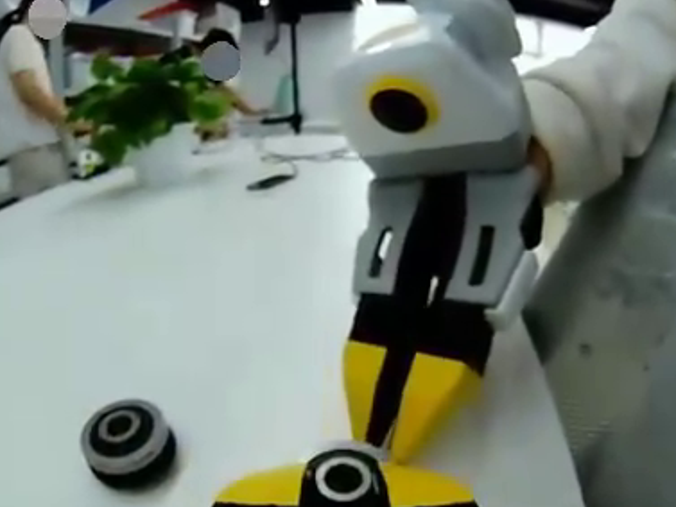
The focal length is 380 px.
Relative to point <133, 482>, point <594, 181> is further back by 0.086 m.
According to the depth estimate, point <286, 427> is 0.159 m from the camera.
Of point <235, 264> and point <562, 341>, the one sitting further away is point <235, 264>.
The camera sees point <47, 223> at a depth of 0.550 m.
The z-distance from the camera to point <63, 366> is 0.190 m.
